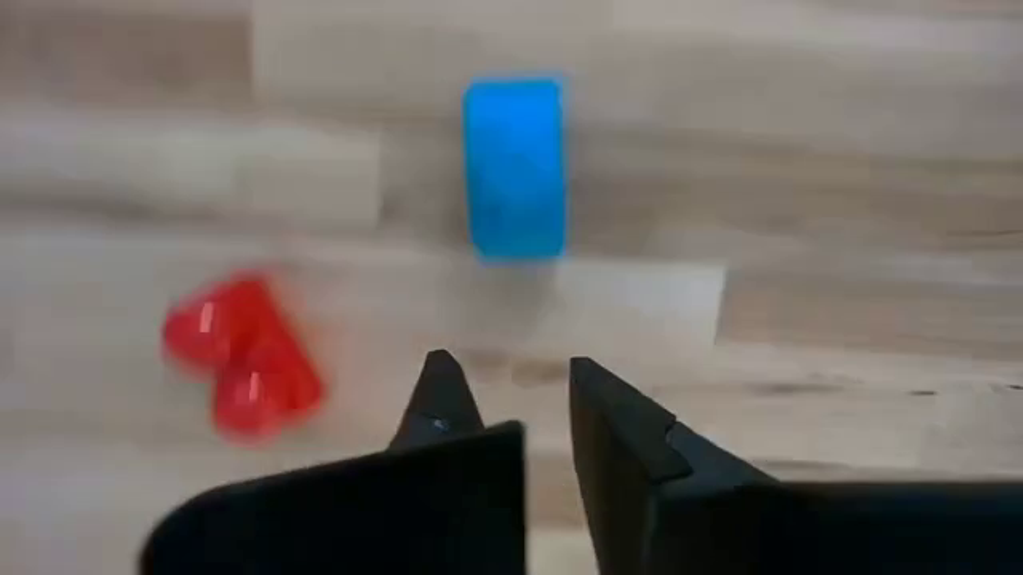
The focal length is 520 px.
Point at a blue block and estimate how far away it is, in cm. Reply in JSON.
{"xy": [509, 106], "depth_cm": 16.8}
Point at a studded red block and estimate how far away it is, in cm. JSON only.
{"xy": [229, 334], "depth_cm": 19.7}
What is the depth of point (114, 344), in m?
0.23
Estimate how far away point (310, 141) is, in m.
0.21
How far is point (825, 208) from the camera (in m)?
0.21
